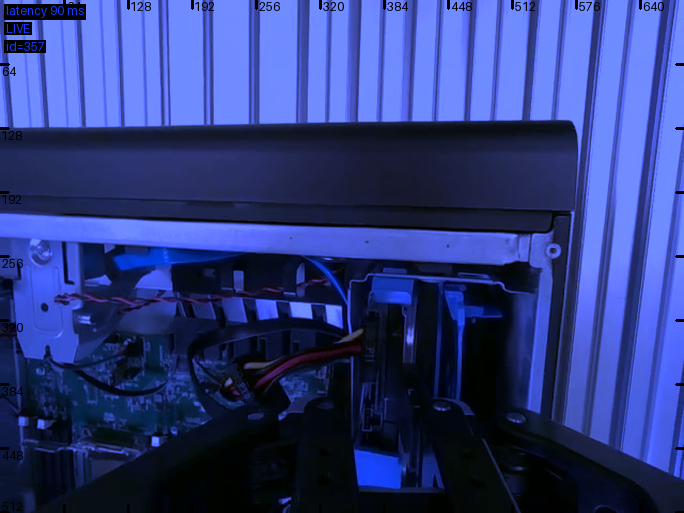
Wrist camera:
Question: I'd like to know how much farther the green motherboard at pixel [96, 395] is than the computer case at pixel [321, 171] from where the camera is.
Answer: 9.0 inches behind.

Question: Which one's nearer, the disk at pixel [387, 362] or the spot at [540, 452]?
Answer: The spot at [540, 452] is closer.

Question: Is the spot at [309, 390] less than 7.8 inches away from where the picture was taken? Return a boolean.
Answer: False

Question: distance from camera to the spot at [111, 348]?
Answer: Close to 14.5 inches.

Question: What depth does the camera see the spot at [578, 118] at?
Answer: 11.4 inches.

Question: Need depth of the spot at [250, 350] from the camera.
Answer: Roughly 10.0 inches.

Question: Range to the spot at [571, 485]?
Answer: The camera is 3.4 inches from the spot at [571, 485].

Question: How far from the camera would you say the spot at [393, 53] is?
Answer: About 12.2 inches from the camera.

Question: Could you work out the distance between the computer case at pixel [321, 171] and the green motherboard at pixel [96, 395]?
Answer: I'd say 13.8 inches.

